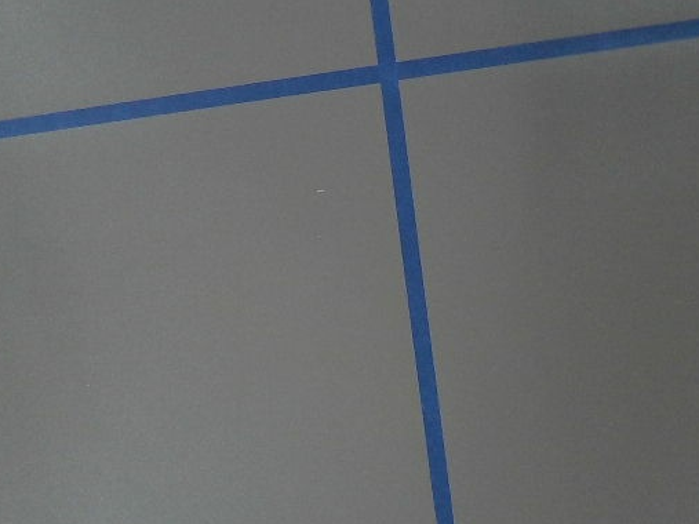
Next, the distance between the surface at (98,392) and the surface at (564,287).
=> approximately 270 mm
From this vantage point, how far off is the surface at (83,451)?
=> approximately 363 mm
Let me know the depth of the surface at (564,287).
=> approximately 358 mm
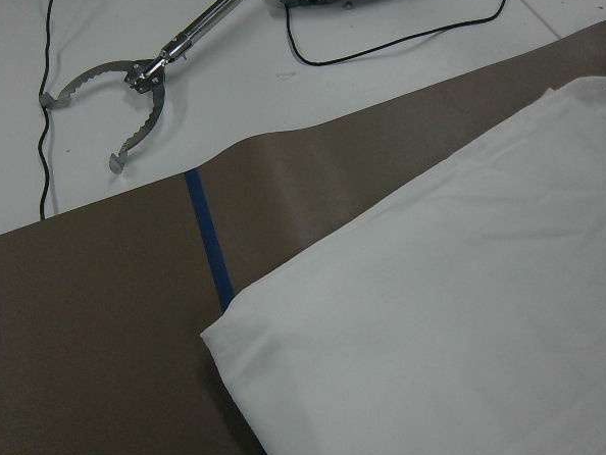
Next, the distance between the surface at (401,46) and the surface at (124,172).
=> approximately 332 mm
From this vantage point, how far off is the surface at (405,290)?
=> approximately 283 mm
Let me know the depth of the surface at (275,329).
=> approximately 263 mm
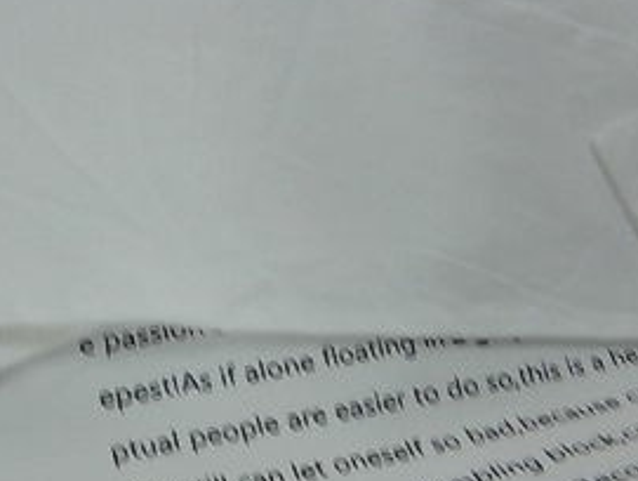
Next, the distance between the surface at (323,239) and the surface at (158,477).
=> approximately 128 mm
From this vantage point, how far off is the surface at (246,88)?
=> approximately 492 mm
Let me know the depth of the surface at (27,350).
=> approximately 432 mm
